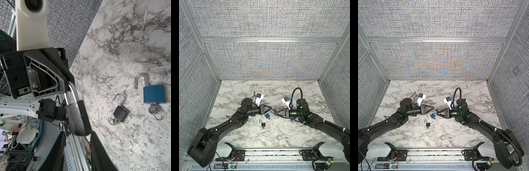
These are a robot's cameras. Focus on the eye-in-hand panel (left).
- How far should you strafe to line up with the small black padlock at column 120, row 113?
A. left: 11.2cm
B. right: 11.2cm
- B
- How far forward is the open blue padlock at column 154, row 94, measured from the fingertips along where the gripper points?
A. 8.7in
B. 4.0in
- B
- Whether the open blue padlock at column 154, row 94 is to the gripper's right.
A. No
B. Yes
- B
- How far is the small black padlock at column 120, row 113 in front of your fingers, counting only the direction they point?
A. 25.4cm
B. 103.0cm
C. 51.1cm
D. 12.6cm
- D
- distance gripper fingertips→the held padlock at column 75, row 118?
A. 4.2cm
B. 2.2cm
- B
